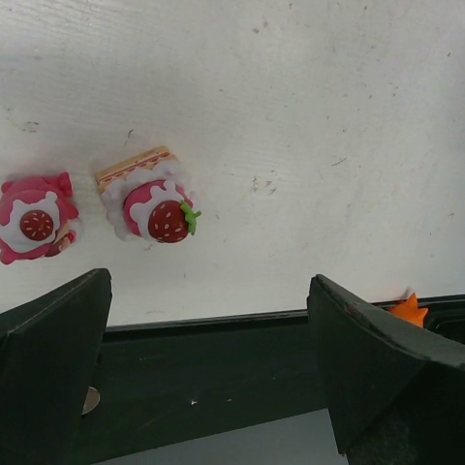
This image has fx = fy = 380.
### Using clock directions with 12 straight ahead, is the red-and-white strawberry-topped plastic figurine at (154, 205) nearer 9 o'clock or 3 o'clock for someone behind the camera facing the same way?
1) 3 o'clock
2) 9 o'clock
2)

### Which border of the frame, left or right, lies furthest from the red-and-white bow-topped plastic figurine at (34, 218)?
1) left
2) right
2)

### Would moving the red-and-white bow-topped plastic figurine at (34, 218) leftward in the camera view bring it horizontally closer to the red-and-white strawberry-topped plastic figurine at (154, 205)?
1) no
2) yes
1)

